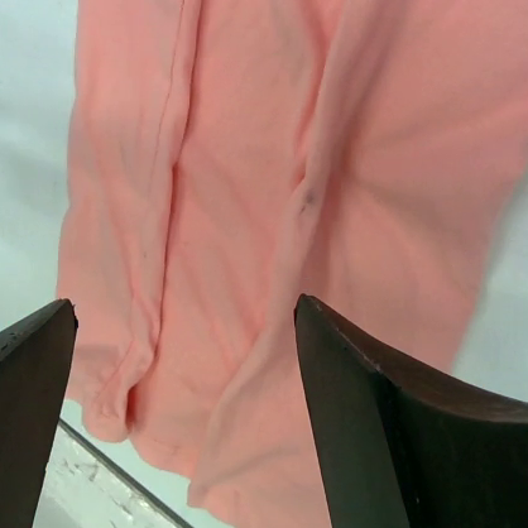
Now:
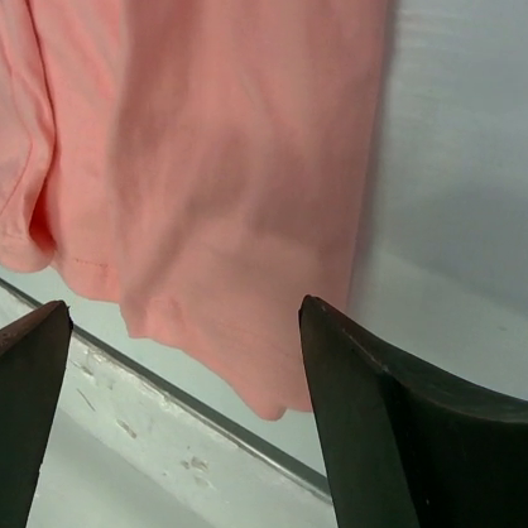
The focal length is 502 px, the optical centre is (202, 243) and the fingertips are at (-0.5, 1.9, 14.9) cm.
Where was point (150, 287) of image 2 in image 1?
[221, 480]
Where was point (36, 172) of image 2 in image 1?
[136, 370]
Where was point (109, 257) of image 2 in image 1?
[185, 444]
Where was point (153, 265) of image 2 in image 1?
[231, 471]
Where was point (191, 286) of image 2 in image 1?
[257, 489]
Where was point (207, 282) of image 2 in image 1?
[273, 491]
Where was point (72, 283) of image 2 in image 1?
[143, 453]
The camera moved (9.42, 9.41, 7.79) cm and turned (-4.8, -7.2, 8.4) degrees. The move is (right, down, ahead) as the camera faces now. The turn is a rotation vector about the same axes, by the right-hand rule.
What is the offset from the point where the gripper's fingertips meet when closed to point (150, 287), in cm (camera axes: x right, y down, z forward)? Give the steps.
Match in image 1: (221, 480)
Lens distortion: small
Corrected for the turn = (221, 480) rotated by (4.8, 7.2, -8.4) degrees = (314, 424)
Shift in x = 314 − 150 = 164 px
Pixels from centre = 314 − 202 = 112 px
Depth = (focal length × move right − pixels from centre × move ahead) ÷ shift = (502 × 9.42 − 112 × 7.79) ÷ 164 = (4728.84 − 872.48) ÷ 164 = 3856.36 ÷ 164 = 23.5 cm
Right of the camera = (x − centre x) × depth ÷ focal length = (150 − 202) × 23.5 ÷ 502 = -2.4 cm
Down from the camera = (y − centre y) × depth ÷ focal length = (287 − 243) × 23.5 ÷ 502 = 2.1 cm
Offset = (right, down, depth) − fingertips = (-2.4, 2.1, 23.5) − (-0.5, 1.9, 14.9) = (-1.9, 0.2, 8.6) cm
Would closing now pinch that exact spot? no
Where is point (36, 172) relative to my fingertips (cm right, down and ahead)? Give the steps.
Match in image 1: (136, 370)
Lens distortion: small
Corrected for the turn = (136, 370) rotated by (4.8, 7.2, -8.4) degrees = (216, 329)
Shift in x = 216 − 36 = 180 px
Pixels from centre = 216 − 202 = 14 px
Depth = (focal length × move right − pixels from centre × move ahead) ÷ shift = (502 × 9.42 − 14 × 7.79) ÷ 180 = (4728.84 − 109.06) ÷ 180 = 4619.78 ÷ 180 = 25.7 cm
Right of the camera = (x − centre x) × depth ÷ focal length = (36 − 202) × 25.7 ÷ 502 = -8.5 cm
Down from the camera = (y − centre y) × depth ÷ focal length = (172 − 243) × 25.7 ÷ 502 = -3.6 cm
Offset = (right, down, depth) − fingertips = (-8.5, -3.6, 25.7) − (-0.5, 1.9, 14.9) = (-8.0, -5.5, 10.8) cm
Would closing now pinch that exact spot? no
